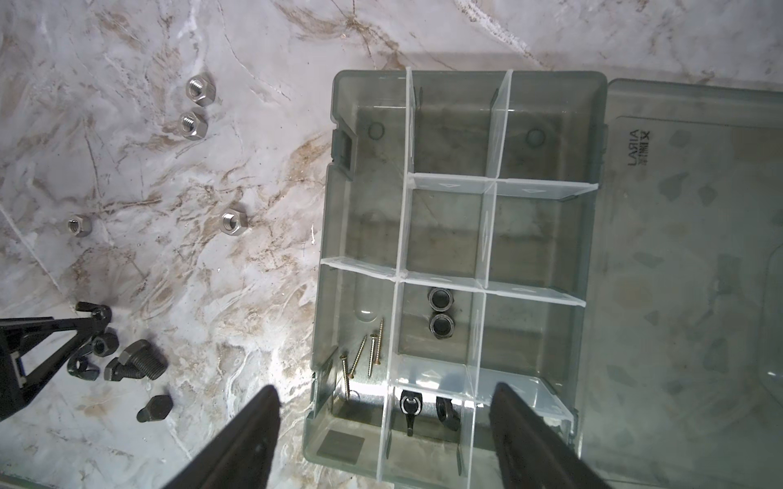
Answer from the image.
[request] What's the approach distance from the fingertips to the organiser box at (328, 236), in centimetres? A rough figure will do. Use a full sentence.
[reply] Only counting the approach direction, the organiser box at (328, 236) is forward of the fingertip plane by 14 cm.
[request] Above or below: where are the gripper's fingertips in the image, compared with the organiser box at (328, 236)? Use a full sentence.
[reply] In the image, the gripper's fingertips are below the organiser box at (328, 236).
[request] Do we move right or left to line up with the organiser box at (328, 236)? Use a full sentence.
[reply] With respect to the fingers, the organiser box at (328, 236) is located on the left.
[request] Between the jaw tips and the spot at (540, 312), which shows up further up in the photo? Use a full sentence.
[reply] The spot at (540, 312) is further up in the photo.
